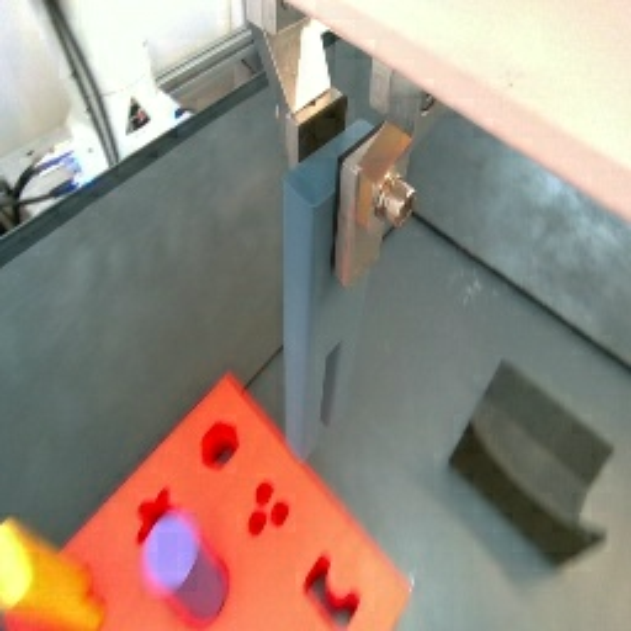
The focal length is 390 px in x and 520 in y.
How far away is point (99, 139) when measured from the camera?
520 millimetres

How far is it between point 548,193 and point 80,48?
598 millimetres

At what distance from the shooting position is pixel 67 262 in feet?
1.154

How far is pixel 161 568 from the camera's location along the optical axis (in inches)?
8.95

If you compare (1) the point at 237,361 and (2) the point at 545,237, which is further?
(2) the point at 545,237

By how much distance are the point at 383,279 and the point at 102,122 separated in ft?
1.330

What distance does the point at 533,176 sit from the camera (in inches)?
20.06

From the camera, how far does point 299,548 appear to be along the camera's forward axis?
32.6cm

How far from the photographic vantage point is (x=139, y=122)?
0.520 meters

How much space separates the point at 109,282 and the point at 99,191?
6.7cm

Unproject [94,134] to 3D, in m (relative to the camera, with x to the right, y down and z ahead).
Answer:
(-0.294, -0.191, 0.528)

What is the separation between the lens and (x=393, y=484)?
403 millimetres

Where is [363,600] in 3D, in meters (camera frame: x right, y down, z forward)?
(0.045, 0.170, 0.308)

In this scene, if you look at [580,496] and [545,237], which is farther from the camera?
[545,237]

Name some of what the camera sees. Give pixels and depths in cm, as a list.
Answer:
- dark fixture (531, 457): 40.8 cm
- board (277, 555): 32.4 cm

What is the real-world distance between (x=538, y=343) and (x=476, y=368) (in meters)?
0.090

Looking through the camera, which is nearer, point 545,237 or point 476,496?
point 476,496

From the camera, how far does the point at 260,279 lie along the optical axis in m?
0.458
